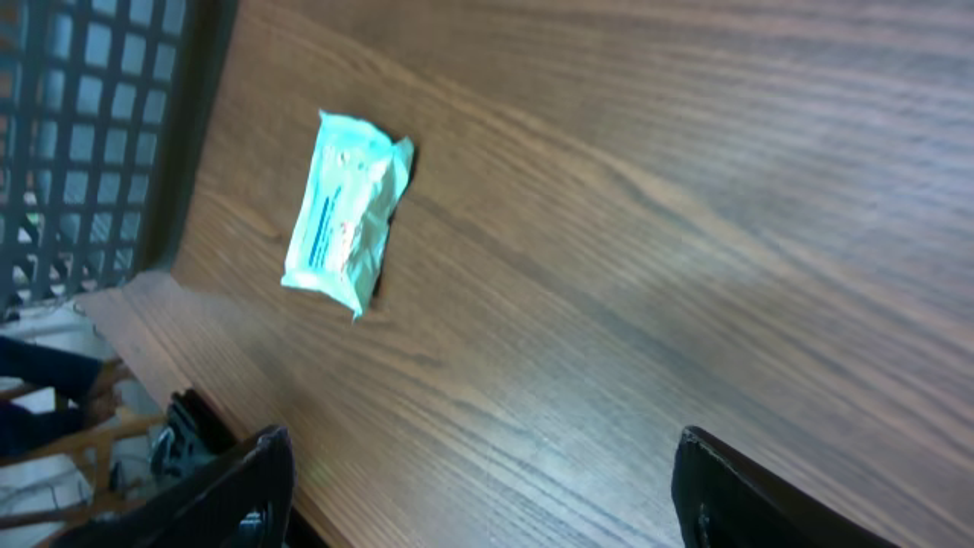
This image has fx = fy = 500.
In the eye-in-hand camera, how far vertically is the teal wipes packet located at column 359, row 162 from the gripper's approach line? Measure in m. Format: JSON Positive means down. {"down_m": -0.004}
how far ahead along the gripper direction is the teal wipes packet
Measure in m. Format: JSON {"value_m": 0.244}
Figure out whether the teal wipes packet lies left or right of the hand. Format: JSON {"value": "left"}
